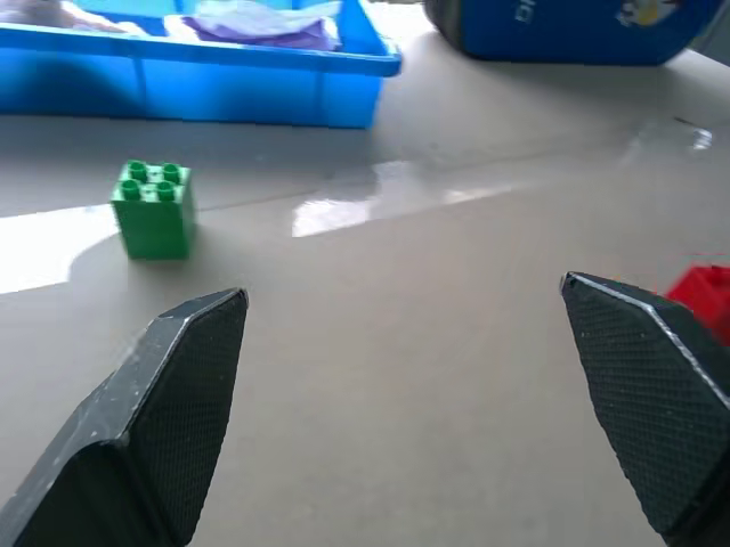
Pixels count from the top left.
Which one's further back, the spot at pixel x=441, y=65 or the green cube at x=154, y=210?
the spot at pixel x=441, y=65
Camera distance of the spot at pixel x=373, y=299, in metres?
0.235 m
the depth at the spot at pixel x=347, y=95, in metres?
0.328 m
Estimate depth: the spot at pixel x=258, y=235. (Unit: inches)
10.1 in
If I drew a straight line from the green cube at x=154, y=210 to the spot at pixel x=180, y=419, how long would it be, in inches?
6.6 in
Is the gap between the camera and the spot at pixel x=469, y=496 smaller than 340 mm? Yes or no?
yes
